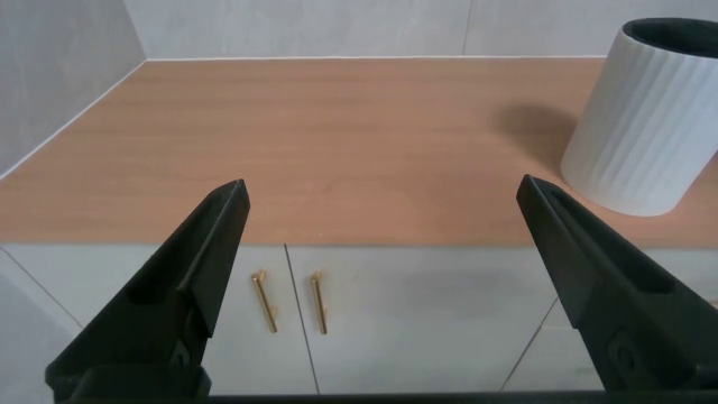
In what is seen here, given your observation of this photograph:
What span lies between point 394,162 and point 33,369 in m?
0.649

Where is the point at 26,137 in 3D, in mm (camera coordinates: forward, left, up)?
(589, 533, 109)

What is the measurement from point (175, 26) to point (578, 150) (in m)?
0.869

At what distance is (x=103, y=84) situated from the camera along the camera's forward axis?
753 millimetres

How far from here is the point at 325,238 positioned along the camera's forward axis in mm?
442

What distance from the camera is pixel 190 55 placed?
891mm

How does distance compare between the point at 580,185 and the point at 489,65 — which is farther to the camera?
the point at 489,65

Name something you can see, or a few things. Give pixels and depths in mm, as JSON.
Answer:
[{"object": "holder", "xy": [645, 124], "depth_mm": 396}, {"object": "cabinet doors", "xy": [393, 314], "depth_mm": 585}]

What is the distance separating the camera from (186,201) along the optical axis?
491 millimetres

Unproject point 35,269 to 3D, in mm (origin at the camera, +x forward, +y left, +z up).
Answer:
(497, 438, -89)

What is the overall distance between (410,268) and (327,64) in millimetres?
571

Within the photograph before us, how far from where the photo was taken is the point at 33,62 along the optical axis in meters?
0.599

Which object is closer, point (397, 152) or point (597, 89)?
point (597, 89)

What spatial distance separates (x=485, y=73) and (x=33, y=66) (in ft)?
2.781

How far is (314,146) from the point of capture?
23.21 inches

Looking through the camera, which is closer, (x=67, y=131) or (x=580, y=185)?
(x=580, y=185)

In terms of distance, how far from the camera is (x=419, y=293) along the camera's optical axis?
0.537 metres

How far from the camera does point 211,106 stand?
70.3 cm
